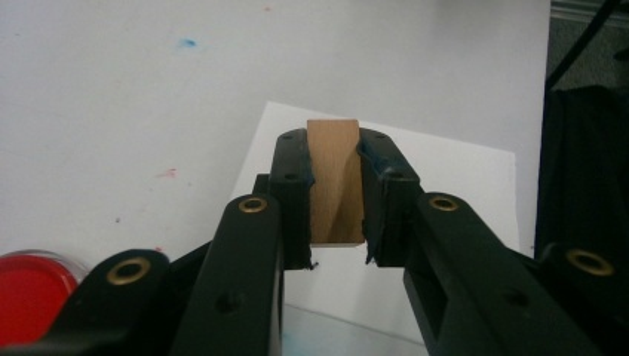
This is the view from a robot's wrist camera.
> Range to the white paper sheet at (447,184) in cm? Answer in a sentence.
I'd estimate 16.9 cm.
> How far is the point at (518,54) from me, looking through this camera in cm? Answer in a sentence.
It's 19.5 cm away.
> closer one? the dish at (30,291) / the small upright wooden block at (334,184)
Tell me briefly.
The small upright wooden block, it seems.
